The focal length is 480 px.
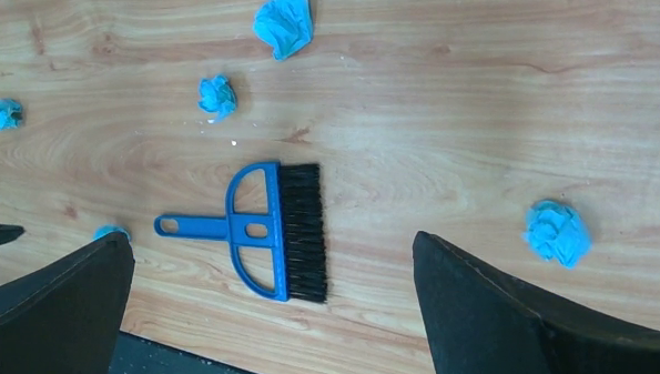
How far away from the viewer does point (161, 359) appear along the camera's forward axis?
0.438 meters

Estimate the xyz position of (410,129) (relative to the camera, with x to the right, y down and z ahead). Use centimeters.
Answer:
(5.1, -3.7, 31.5)

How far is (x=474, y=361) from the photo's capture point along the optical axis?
0.348ft

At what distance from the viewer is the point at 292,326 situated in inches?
14.89

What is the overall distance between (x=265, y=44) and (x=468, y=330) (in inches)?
10.89

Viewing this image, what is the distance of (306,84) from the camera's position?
333mm

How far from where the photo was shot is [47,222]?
463 millimetres

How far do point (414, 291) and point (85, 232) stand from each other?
318 millimetres

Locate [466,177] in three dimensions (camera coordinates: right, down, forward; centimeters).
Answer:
(8.4, -0.6, 30.9)

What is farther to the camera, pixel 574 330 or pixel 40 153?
pixel 40 153

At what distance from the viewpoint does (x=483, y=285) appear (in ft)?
0.333

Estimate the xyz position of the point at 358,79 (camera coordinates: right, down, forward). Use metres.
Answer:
(0.018, -0.071, 0.320)

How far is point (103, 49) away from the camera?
0.391 metres

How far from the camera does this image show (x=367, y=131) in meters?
0.325

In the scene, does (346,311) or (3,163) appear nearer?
(346,311)

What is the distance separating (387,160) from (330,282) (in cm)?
10.3

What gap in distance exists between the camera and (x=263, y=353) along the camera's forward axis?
0.394 m

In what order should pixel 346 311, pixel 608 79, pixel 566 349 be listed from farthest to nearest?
1. pixel 346 311
2. pixel 608 79
3. pixel 566 349

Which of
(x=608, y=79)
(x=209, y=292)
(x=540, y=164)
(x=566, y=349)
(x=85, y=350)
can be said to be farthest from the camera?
(x=209, y=292)

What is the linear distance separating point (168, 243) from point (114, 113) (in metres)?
0.125

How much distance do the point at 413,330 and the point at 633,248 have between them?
0.141 meters

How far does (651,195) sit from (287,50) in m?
0.228

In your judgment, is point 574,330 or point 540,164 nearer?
point 574,330
